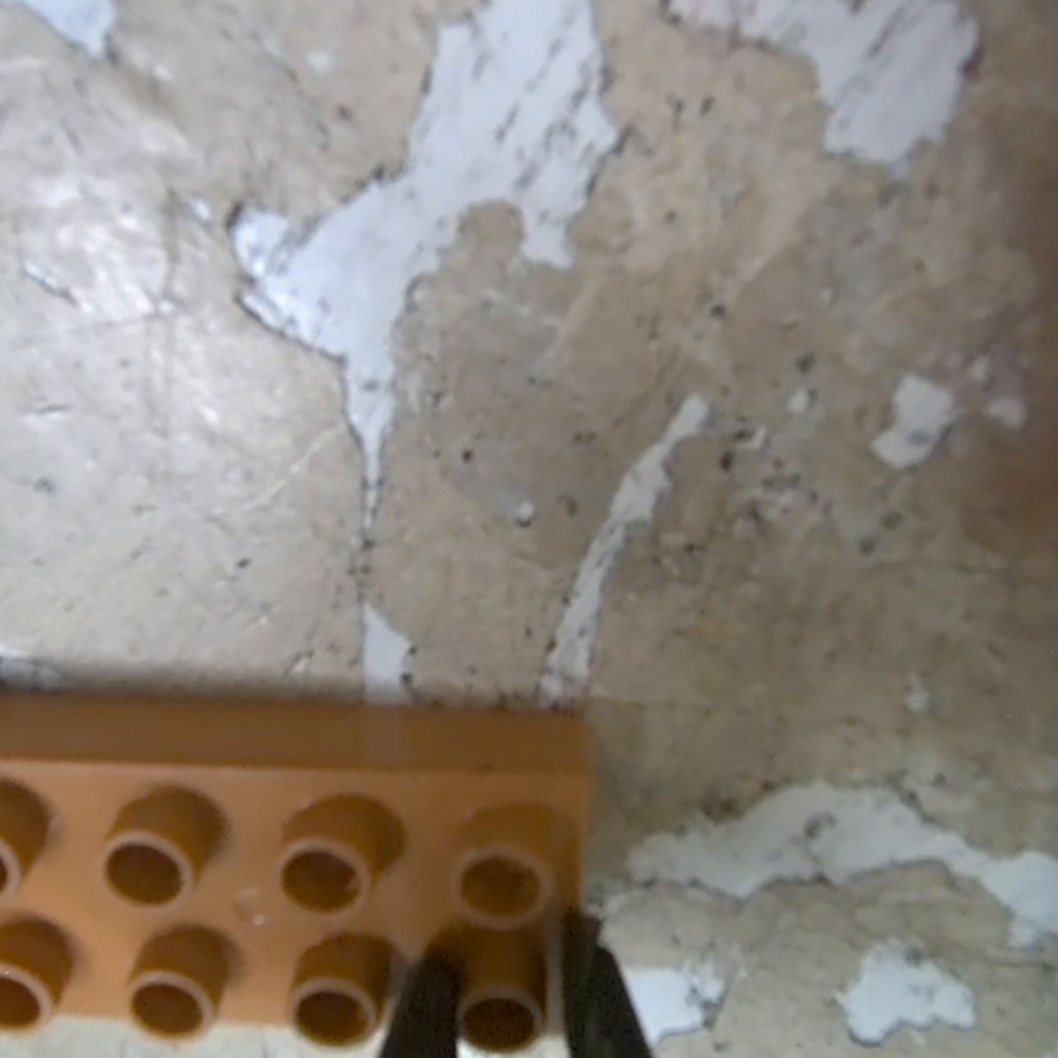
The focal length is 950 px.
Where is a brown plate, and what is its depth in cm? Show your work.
Position in the image: (246, 868)
Edge pixels: (234, 1023), (252, 694)
Size in pixels = sqrt((252 - 234)^2 + (1023 - 694)^2) = 329 px
Physical size ≈ 3.2 cm
Depth = focal length * physical size / size in pixels = 950 * 3.2 / 329 = 9.2 cm
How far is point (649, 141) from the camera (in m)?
0.07
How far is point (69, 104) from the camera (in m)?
0.08
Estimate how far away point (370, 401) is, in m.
0.08
